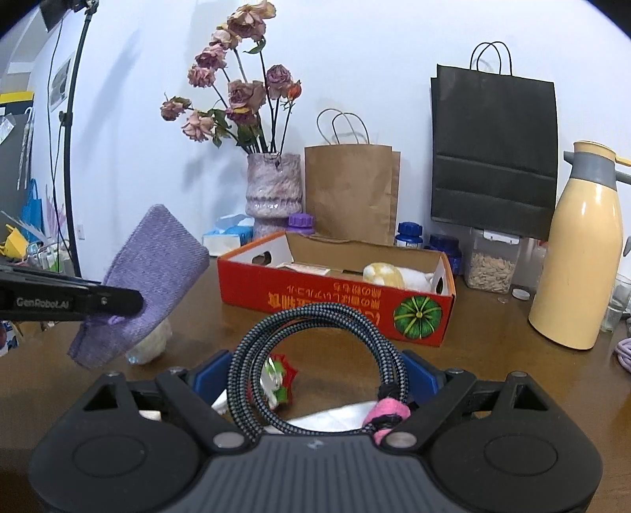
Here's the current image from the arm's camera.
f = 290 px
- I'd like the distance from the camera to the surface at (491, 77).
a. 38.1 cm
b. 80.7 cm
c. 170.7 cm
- a
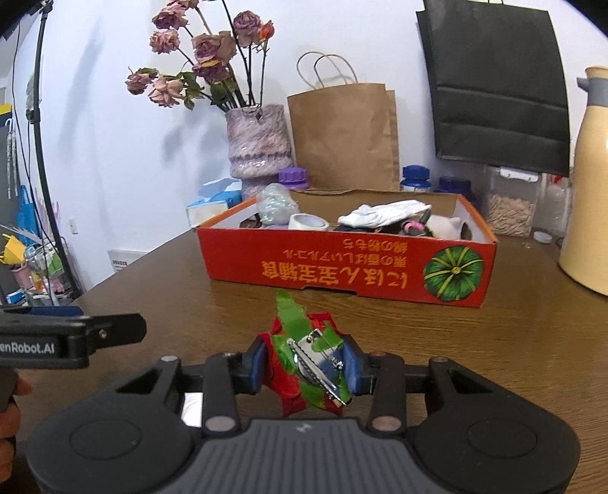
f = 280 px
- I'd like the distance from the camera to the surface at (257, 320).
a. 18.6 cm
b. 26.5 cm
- b
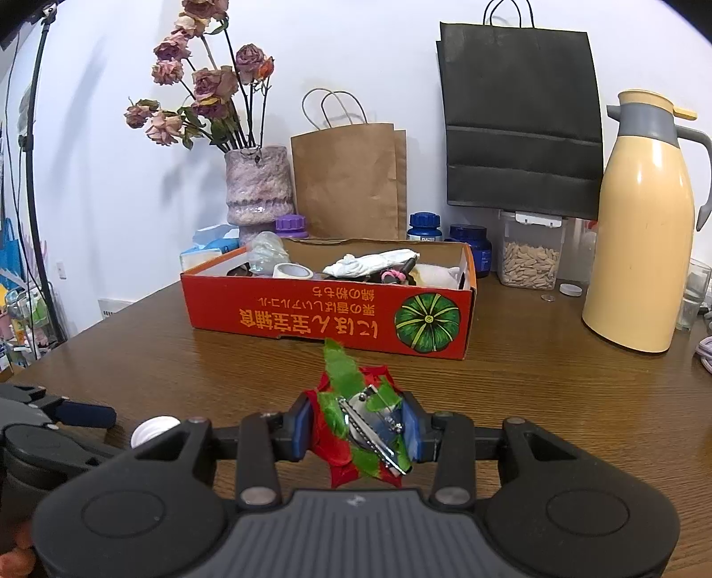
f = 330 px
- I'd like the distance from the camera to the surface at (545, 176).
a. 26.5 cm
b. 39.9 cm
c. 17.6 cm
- b
